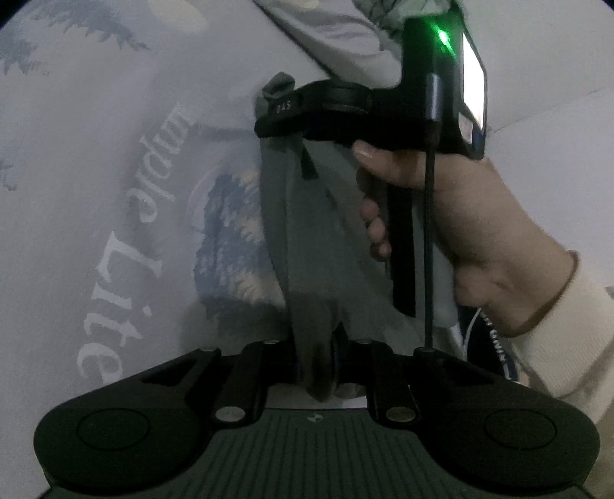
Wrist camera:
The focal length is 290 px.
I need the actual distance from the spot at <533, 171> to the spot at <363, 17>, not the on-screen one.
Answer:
116.9 cm
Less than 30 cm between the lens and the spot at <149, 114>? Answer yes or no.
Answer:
Yes
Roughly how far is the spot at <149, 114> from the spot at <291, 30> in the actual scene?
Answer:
45.4 cm
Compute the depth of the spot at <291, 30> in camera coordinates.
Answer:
41.3 cm
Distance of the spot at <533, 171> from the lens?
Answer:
107.4 cm
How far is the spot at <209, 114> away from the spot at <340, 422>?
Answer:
19.4 cm
